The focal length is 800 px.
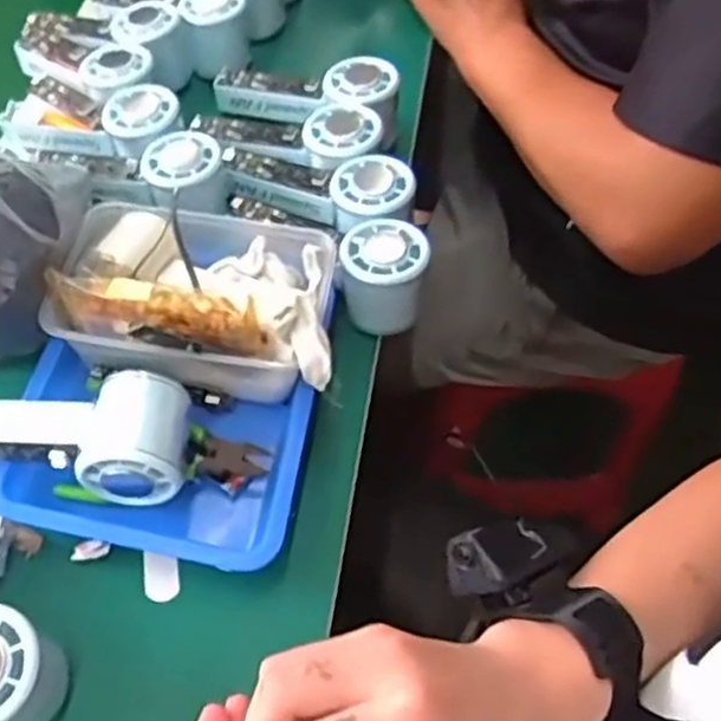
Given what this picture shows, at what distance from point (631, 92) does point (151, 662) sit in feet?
1.586

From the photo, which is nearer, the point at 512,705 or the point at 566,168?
the point at 512,705

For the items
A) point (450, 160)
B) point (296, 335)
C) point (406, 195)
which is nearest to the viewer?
point (296, 335)

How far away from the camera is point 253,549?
17.42 inches

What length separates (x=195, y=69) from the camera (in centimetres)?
68.3

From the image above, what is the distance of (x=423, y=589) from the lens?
0.644m

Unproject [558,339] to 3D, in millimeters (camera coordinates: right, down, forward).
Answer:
(186, -20, 790)

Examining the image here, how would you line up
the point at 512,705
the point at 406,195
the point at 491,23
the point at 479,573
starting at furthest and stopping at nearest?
the point at 491,23 > the point at 406,195 > the point at 479,573 > the point at 512,705

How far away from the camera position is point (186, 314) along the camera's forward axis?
451mm

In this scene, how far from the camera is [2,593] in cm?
42.7

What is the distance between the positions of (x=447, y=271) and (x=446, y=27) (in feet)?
0.727

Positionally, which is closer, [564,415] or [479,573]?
[479,573]

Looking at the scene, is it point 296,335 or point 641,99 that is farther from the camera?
point 641,99

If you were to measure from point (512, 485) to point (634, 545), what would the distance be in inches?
30.43

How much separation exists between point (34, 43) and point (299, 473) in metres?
0.453

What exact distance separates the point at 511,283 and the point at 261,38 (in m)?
0.329

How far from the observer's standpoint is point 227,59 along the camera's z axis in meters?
0.686

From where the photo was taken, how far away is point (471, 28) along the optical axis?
2.384 ft

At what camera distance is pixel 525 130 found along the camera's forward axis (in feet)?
2.131

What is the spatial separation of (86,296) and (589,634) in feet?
1.035

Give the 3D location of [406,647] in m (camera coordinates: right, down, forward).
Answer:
(0.017, 0.112, 0.317)

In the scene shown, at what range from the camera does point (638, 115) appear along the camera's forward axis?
579 millimetres

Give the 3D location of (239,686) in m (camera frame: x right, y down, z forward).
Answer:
(-0.067, 0.178, 0.433)
